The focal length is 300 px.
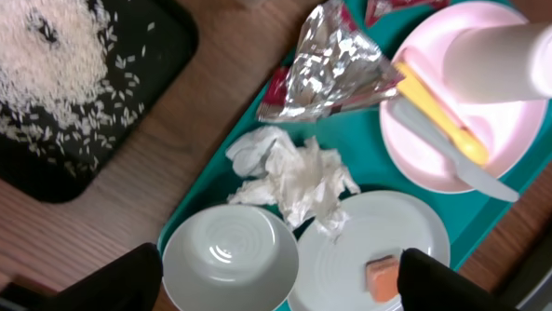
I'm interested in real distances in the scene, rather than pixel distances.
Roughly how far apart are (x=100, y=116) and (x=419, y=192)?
0.326 meters

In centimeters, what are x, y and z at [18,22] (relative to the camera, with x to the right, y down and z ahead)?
(-20.2, -10.4, 23.8)

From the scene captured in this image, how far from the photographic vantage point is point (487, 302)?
0.061 m

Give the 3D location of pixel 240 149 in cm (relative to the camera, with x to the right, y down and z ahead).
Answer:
(-3.0, -0.5, 26.3)

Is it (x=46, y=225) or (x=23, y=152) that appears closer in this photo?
(x=23, y=152)

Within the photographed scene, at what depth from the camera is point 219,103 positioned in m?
0.279

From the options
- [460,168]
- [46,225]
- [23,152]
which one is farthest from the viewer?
[460,168]

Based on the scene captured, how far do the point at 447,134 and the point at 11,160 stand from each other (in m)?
0.397

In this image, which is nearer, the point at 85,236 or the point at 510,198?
the point at 85,236

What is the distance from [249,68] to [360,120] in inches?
4.71

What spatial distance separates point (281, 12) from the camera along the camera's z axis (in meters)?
0.270

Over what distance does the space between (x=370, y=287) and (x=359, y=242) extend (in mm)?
51

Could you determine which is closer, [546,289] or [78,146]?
[78,146]

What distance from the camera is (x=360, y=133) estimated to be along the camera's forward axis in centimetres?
30.3

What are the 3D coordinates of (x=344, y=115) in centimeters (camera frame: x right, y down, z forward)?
(6.8, -3.9, 29.6)

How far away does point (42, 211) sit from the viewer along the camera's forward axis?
27.7cm

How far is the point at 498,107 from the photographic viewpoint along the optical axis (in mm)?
313

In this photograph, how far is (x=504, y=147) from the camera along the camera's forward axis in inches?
12.74

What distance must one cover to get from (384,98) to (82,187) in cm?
28.1

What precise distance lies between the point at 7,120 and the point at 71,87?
0.059 metres

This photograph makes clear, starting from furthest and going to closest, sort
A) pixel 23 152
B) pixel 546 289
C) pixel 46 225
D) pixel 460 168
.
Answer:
pixel 546 289
pixel 460 168
pixel 46 225
pixel 23 152

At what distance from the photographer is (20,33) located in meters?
0.239

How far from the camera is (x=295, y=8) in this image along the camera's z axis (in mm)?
271
